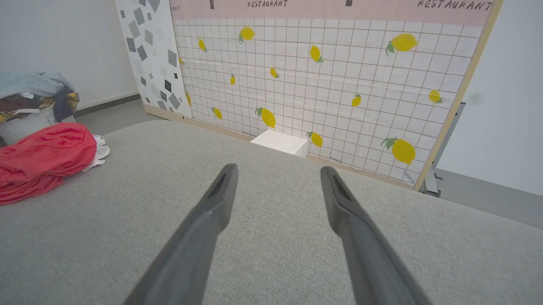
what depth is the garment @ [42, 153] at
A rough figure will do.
The camera is 334 mm from the garment @ [42, 153].
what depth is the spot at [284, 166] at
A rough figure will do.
The camera is 405 mm from the spot at [284, 166].
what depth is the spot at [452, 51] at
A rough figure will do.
The camera is 584 mm from the spot at [452, 51].
